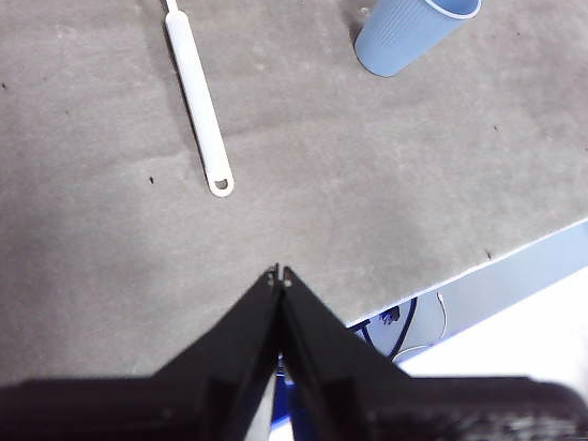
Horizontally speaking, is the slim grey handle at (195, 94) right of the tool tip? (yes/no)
no
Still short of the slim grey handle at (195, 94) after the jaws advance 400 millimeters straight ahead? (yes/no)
no
